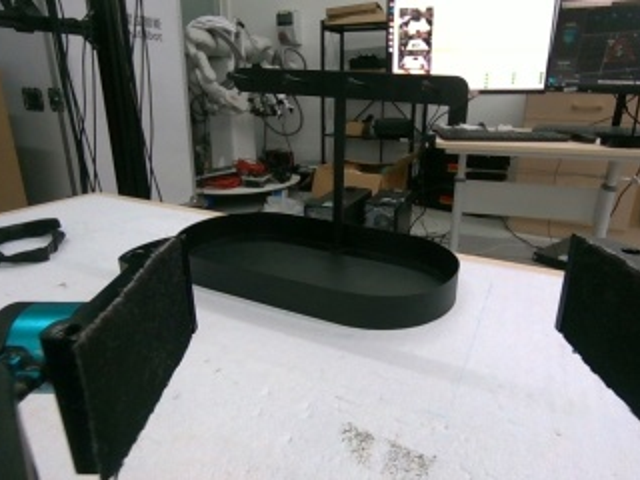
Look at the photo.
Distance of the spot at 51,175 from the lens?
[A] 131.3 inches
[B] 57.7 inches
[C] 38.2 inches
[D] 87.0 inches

[D]

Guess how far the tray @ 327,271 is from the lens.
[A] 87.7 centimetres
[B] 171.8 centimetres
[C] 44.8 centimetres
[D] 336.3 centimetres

[C]

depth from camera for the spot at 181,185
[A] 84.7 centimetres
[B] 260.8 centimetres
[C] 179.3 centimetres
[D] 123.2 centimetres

[B]

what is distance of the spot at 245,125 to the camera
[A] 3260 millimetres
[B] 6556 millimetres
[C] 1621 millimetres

[A]

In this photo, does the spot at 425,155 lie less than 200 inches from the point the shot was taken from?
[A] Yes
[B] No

[A]

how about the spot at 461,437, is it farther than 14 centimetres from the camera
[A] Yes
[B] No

[A]

